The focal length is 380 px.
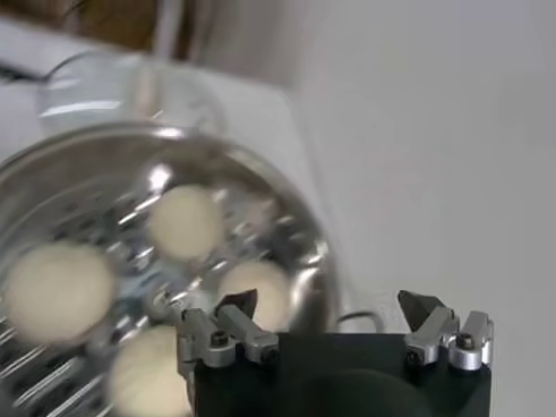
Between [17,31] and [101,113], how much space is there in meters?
0.216

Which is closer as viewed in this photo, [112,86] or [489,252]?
[489,252]

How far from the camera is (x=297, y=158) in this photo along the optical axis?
2.480 feet

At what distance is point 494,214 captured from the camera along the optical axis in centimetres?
39.6

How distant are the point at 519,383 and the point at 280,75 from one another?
2.652 feet

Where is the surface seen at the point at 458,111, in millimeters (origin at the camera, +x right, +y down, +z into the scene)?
(224, -120, 447)

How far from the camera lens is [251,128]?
2.470 ft

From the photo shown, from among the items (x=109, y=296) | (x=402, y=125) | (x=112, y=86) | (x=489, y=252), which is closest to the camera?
(x=109, y=296)

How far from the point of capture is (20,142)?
55.5 centimetres

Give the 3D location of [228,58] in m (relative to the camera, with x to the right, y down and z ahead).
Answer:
(-0.172, -0.528, 1.346)

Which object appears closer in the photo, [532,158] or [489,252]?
[532,158]

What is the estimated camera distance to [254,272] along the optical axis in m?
0.359

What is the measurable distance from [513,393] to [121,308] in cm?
39.2

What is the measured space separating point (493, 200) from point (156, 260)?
1.185 feet

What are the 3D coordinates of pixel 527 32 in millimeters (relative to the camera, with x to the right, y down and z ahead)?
(262, -185, 371)

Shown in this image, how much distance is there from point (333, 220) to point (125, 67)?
1.546ft

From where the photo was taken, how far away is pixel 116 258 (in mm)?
355

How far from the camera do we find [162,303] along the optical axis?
1.147 ft

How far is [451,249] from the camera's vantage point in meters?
0.448

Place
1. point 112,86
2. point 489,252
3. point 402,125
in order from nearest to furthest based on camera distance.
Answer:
point 489,252 → point 402,125 → point 112,86

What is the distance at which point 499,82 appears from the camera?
1.304ft

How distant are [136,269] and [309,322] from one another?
6.71 inches

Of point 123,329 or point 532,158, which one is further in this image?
point 532,158
